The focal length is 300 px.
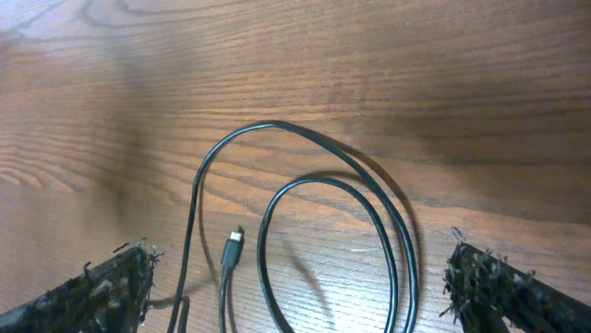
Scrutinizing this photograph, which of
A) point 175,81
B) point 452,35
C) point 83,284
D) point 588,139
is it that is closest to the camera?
point 83,284

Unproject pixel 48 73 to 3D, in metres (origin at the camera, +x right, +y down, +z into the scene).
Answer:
(-0.365, -0.136, 0.443)

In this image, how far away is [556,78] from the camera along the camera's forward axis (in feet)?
0.546

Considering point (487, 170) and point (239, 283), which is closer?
point (487, 170)

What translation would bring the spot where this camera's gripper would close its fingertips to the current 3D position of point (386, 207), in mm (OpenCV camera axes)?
(61, -7, 100)

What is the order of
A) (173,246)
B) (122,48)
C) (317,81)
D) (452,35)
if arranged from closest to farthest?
1. (452,35)
2. (317,81)
3. (173,246)
4. (122,48)

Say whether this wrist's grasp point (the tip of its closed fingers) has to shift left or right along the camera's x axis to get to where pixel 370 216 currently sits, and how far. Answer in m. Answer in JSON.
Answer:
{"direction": "right", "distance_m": 0.052}

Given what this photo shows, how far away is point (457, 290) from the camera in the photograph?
0.086 meters

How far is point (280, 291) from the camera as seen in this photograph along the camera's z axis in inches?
8.64

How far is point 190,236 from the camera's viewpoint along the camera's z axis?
0.265 metres

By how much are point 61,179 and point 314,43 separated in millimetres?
359

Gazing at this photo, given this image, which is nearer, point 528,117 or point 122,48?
point 528,117

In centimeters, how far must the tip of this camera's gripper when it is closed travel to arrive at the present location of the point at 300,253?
12.6

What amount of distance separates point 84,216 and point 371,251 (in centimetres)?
32.6

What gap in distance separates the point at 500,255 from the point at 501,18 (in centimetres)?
14.3

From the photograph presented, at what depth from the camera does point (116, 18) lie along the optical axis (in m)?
0.382

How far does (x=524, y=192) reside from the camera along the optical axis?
6.46 inches

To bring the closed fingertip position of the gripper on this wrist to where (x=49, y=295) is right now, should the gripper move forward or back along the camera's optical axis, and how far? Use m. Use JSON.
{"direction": "back", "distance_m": 0.028}

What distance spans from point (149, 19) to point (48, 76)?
0.713 feet

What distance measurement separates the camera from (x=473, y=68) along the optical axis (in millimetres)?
186

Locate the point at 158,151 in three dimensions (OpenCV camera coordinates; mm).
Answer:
(-136, -14, 304)

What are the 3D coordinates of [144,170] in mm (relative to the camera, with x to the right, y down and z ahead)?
(-153, 6, 308)

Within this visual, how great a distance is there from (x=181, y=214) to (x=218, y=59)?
15.0 cm

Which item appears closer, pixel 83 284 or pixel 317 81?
pixel 83 284

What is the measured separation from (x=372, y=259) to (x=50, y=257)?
1.268 ft

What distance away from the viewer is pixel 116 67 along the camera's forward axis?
0.364 metres

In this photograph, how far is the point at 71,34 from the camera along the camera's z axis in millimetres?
430
